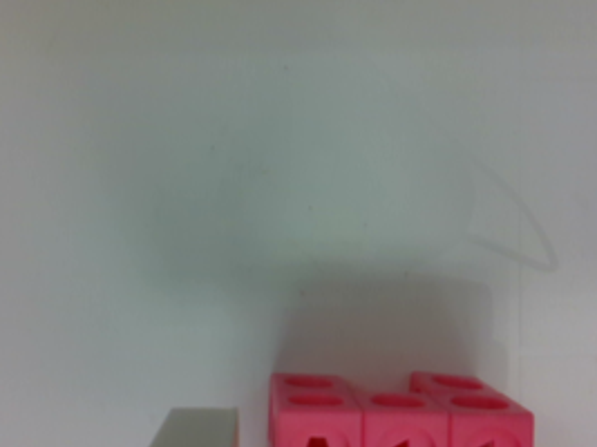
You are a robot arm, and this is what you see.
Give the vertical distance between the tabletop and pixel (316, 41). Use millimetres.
It's 0 mm up.
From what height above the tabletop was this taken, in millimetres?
The camera is at 188 mm.
